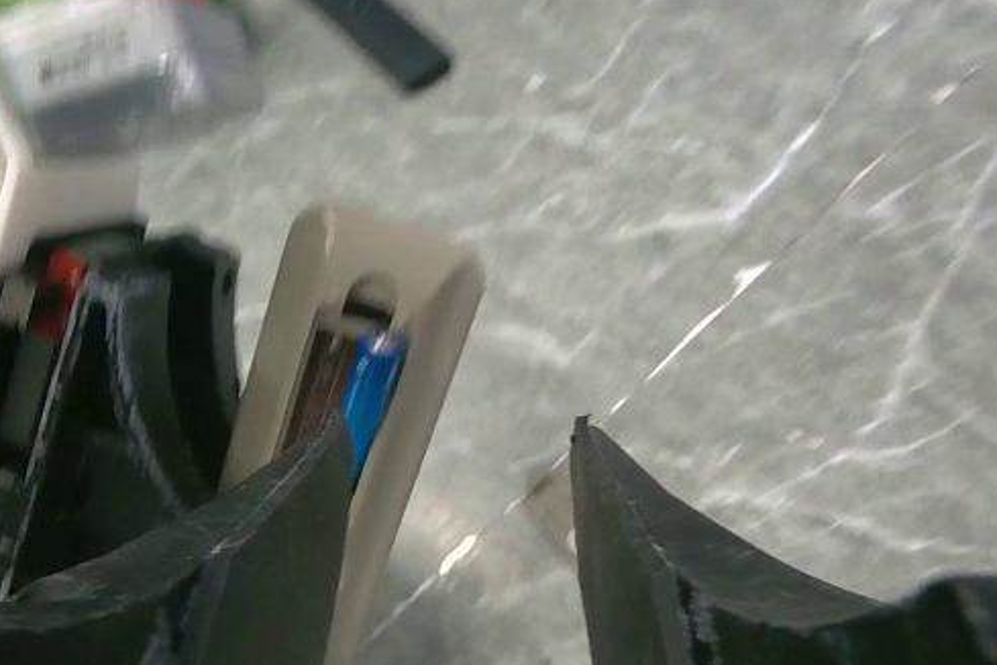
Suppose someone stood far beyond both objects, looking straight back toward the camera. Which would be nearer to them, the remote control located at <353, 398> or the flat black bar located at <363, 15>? The flat black bar
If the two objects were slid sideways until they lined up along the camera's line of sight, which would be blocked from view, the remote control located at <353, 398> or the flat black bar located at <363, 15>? The flat black bar
